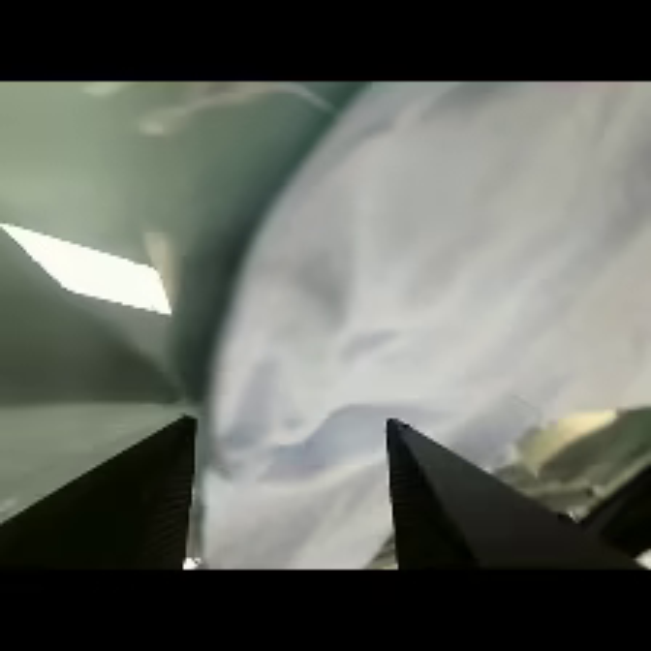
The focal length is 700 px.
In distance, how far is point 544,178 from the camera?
0.19m

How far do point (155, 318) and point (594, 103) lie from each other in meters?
0.12

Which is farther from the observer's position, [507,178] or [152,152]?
[507,178]

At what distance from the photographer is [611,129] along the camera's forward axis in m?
0.19

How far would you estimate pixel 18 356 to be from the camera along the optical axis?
132mm

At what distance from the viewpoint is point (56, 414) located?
0.486ft

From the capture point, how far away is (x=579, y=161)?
0.20 meters

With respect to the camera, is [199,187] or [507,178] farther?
[507,178]

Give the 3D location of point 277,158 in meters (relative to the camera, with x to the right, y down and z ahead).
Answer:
(-0.005, -0.034, 0.132)

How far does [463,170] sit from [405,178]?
0.02 metres

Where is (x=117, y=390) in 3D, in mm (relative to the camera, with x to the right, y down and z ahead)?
(-41, 12, 153)

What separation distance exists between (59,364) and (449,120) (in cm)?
9.7

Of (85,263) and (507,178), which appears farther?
(507,178)

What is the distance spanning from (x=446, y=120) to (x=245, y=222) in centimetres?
5.0

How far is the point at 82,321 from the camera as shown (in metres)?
0.13

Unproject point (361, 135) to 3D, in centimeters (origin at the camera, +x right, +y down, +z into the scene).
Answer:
(1.2, -4.0, 13.9)

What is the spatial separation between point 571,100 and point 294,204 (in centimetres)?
8.0

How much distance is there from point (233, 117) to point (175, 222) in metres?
0.02

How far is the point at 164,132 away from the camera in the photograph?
11.5 cm

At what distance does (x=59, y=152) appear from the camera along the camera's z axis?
0.352 feet

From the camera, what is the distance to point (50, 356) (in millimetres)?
136
